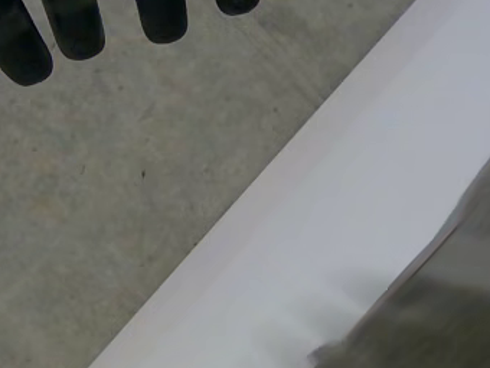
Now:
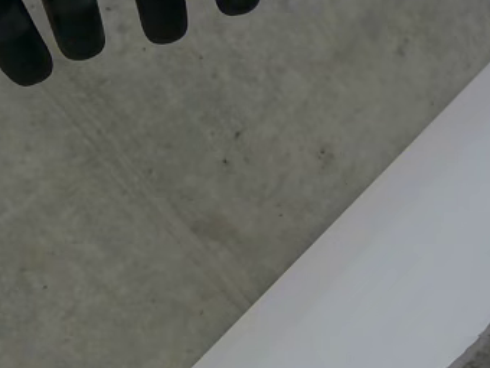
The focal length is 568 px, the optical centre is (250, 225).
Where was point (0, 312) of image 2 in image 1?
[81, 114]
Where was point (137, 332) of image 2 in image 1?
[214, 130]
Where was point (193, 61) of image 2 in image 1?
out of view
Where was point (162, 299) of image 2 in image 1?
[235, 97]
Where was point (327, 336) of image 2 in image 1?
[421, 91]
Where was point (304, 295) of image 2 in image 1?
[385, 71]
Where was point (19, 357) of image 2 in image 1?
[104, 157]
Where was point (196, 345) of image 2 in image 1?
[272, 142]
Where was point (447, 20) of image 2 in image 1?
out of view
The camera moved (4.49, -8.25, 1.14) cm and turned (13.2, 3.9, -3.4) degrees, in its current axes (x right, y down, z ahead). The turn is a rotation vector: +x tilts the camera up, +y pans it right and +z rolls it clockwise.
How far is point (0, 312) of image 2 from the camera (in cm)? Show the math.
Same point in image 1: (81, 114)
Lens distortion: small
With the camera's turn undone = (81, 114) rotated by (-13.2, -3.9, 3.4) degrees = (45, 234)
Shift in y = 234 - 312 = -78 px
Pixels from centre = 234 - 225 = 9 px
Depth = (focal length * move down - pixels from centre * move ahead) / shift = (568 * (-8.25) - 9 * 1.14) / (-78) = (-4686 - 10.26) / (-78) = -4696.26 / (-78) = 60.2 cm
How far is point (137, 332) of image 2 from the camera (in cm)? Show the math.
Same point in image 1: (214, 130)
Lens distortion: small
With the camera's turn undone = (214, 130) rotated by (-13.2, -3.9, 3.4) degrees = (177, 258)
Shift in y = 258 - 332 = -74 px
Pixels from centre = 258 - 225 = 33 px
Depth = (focal length * move down - pixels from centre * move ahead) / shift = (568 * (-8.25) - 33 * 1.14) / (-74) = (-4686 - 37.62) / (-74) = -4723.62 / (-74) = 63.8 cm
